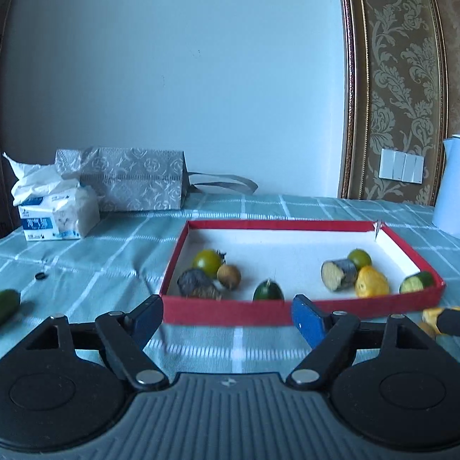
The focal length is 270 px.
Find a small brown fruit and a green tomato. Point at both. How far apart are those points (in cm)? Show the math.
Small brown fruit: at (228, 276), depth ≈ 27.9 cm
Green tomato: at (208, 262), depth ≈ 29.3 cm
Difference across the image ≈ 2.6 cm
Depth difference = 29.3 − 27.9 = 1.4 cm
Total distance = √(difference across the image² + depth difference²) = √(2.6² + 1.4²) = 3.0 cm
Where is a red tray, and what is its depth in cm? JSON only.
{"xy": [266, 313], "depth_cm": 22.5}
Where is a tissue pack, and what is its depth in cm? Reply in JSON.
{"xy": [54, 208], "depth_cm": 36.7}
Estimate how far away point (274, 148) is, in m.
0.74
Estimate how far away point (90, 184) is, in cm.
47.5
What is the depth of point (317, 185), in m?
0.77
